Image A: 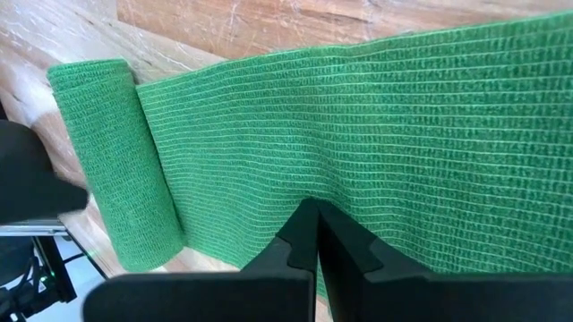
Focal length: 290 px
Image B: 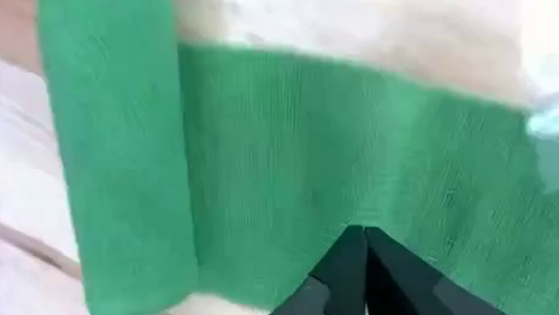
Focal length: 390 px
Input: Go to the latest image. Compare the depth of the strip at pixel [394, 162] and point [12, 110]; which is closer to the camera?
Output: The strip at pixel [394, 162]
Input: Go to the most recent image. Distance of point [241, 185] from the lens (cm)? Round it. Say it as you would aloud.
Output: Fourteen centimetres
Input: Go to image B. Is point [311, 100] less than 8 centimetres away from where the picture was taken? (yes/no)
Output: No
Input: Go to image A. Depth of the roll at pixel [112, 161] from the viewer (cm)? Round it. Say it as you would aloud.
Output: Thirteen centimetres
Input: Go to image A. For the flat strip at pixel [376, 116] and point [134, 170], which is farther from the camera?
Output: Point [134, 170]
